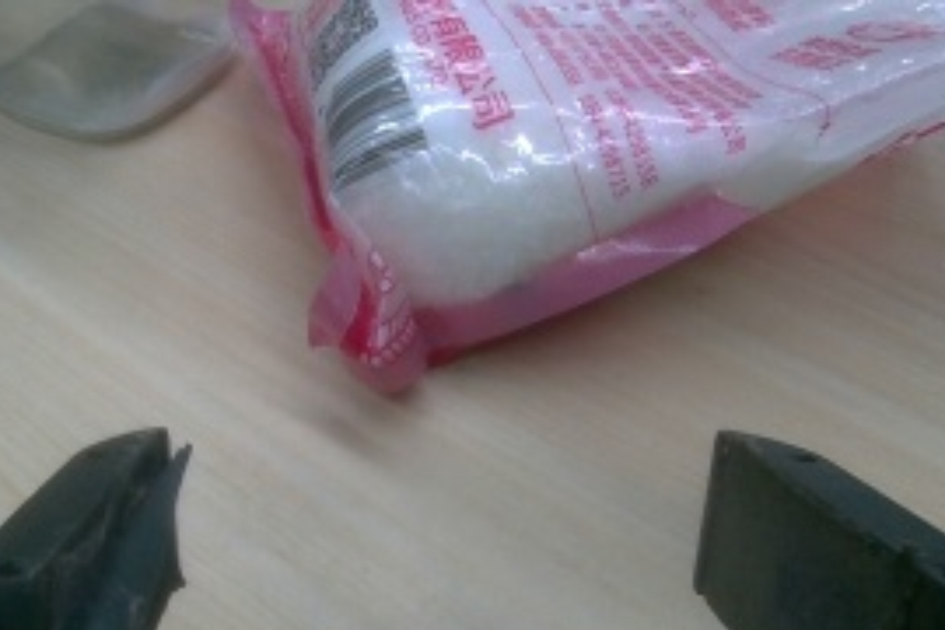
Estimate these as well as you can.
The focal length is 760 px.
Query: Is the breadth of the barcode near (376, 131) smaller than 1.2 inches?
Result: Yes
